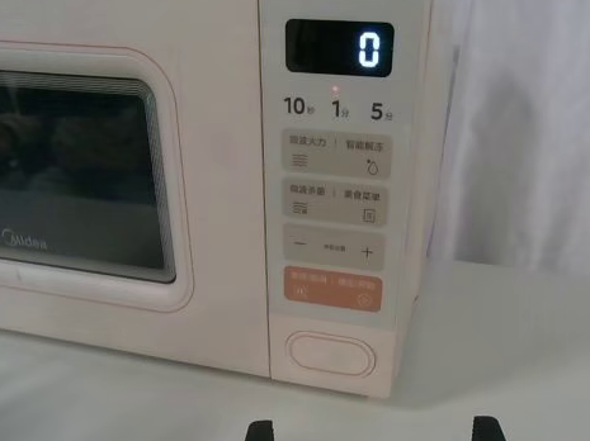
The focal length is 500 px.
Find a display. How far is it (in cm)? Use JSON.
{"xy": [320, 46], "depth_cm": 23.9}
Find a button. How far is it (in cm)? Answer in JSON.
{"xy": [322, 352], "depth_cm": 31.5}
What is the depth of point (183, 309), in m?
0.328
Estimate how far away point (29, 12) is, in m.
0.261
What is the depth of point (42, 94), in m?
0.286
